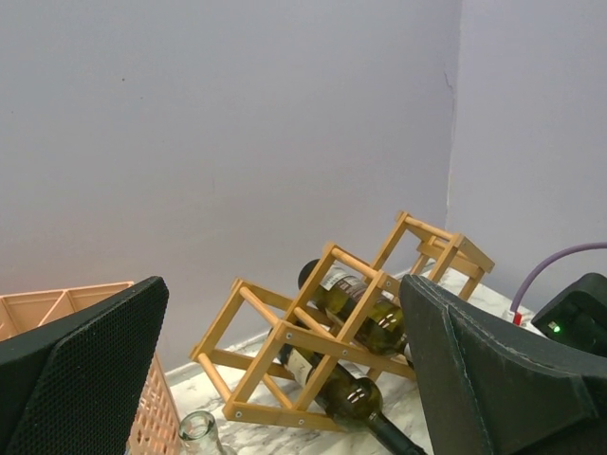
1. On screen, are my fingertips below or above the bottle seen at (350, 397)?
above
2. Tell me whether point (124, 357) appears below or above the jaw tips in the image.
below
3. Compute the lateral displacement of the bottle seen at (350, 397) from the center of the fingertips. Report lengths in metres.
right by 0.07
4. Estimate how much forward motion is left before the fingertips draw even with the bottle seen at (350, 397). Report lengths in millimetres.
94
